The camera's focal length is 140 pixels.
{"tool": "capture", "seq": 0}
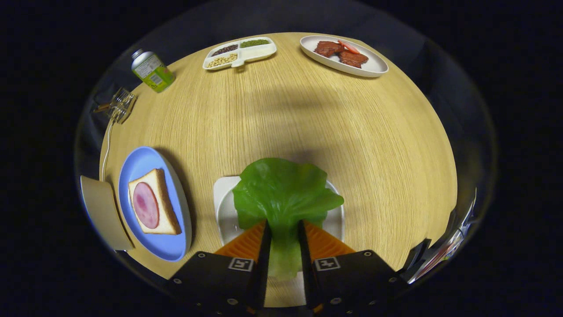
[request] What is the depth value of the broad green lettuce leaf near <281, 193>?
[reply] 13.5 cm.
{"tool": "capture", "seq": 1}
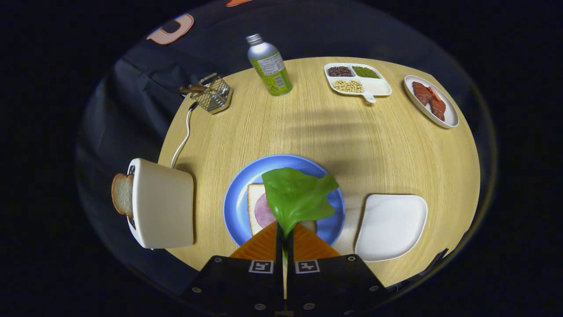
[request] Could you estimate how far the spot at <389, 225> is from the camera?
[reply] 17.4 cm.
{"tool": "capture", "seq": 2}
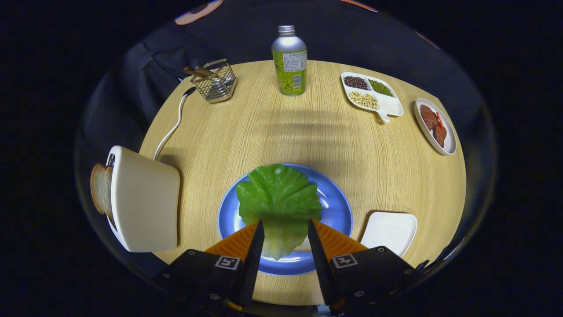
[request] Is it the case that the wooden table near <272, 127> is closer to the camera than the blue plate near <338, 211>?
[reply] No.
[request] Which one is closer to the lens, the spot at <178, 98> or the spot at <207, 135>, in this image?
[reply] The spot at <207, 135>.
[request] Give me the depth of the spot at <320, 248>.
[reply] 9.0 cm.
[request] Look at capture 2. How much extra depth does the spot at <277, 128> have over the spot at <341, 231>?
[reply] 8.7 cm.
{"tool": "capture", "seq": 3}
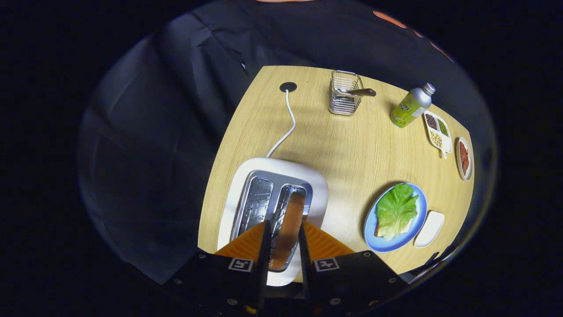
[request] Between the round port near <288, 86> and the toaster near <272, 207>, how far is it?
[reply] 41.2 cm.
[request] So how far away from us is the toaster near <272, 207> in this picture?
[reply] 17.2 cm.
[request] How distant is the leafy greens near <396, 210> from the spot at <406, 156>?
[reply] 16.7 cm.
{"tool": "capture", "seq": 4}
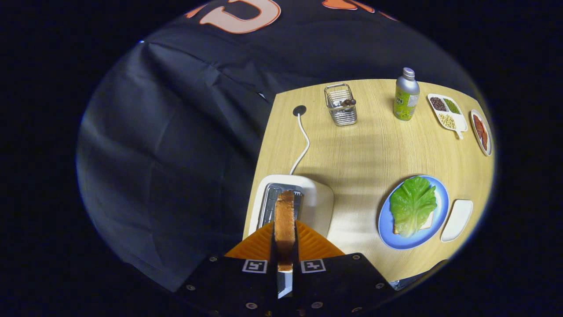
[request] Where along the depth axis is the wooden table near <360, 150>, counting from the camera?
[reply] 34.4 cm.
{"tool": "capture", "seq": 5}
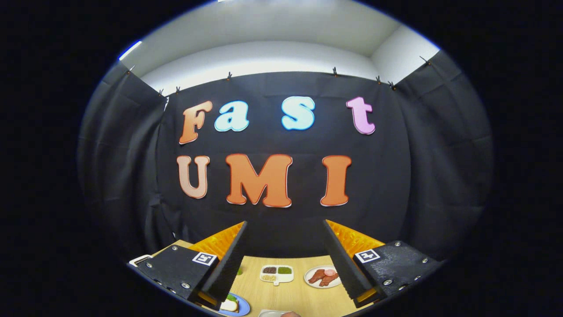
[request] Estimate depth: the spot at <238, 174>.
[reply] 69.6 cm.
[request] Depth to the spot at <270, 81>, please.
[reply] 74.8 cm.
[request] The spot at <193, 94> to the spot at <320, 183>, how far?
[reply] 113.5 cm.
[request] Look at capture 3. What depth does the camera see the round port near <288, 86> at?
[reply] 39.8 cm.
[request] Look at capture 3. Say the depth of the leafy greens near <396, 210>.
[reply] 23.8 cm.
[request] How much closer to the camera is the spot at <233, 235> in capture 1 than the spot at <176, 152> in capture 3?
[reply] 25.6 cm.
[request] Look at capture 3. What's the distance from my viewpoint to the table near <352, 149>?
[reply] 32.0 cm.
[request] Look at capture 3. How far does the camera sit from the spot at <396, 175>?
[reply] 28.3 cm.
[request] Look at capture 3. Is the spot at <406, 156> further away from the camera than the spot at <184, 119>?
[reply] No.
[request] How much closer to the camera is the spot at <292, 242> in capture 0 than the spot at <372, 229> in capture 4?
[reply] 13.9 cm.
